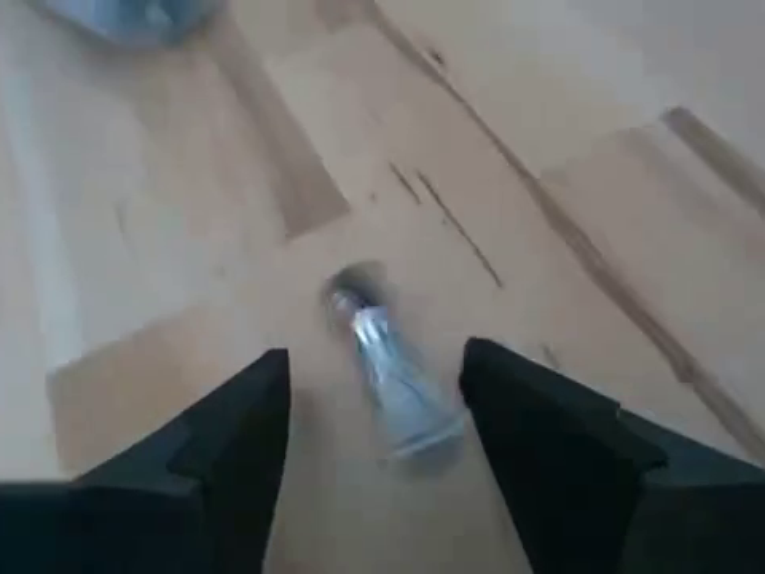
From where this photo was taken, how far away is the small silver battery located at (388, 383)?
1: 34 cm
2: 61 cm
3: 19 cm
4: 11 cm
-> 4
